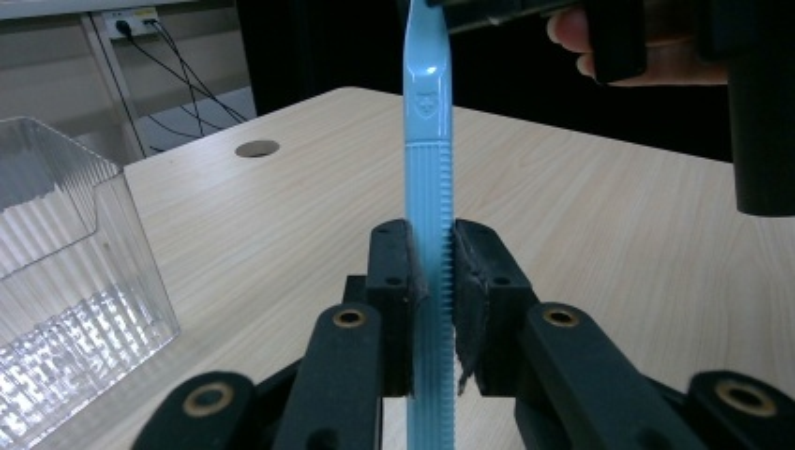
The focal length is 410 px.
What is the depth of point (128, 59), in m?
1.38
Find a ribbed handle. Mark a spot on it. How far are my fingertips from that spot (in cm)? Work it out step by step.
Where the fingertips would meet: pixel (434, 248), depth ~ 11.2 cm
Ribbed handle: pixel (430, 201), depth ~ 9.6 cm
Forward = object depth - fingertip depth = 9.6 - 11.2 = -1.6 cm
Right of the fingertips ~ -0.3 cm
Down from the fingertips ~ -1.2 cm
Distance = sqrt(forward**2 + right**2 + down**2) = sqrt((-1.6)**2 + (-0.3)**2 + (-1.2)**2) = 2.0 cm
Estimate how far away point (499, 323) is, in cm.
7.5
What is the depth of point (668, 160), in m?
0.44
